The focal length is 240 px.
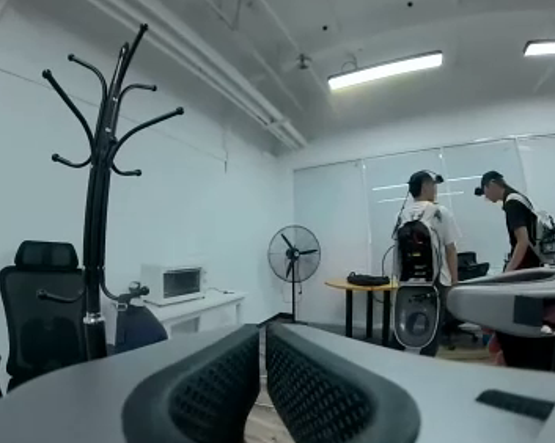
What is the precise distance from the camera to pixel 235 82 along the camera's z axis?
2161 mm

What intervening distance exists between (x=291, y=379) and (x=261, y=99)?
9.012 feet

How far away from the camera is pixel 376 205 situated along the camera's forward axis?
3236 mm

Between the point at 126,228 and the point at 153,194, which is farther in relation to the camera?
the point at 153,194

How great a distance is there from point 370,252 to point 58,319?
3.352 m

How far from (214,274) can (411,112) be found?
348.7cm

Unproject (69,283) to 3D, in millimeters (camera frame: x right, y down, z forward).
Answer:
(-1200, 382, 1091)

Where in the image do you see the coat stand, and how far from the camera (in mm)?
(96, 220), 492 mm

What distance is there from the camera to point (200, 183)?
7.769 ft

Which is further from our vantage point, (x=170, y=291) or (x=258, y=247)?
(x=258, y=247)

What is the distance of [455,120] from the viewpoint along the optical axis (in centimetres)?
280.8

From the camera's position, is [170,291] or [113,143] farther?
[170,291]

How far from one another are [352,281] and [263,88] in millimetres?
2933

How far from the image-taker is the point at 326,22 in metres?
2.376

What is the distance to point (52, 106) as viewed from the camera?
1102 mm

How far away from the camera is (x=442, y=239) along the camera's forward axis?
170.0cm

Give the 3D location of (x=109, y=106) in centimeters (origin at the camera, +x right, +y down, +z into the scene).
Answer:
(-45.1, -31.0, 51.2)

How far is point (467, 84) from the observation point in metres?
2.709
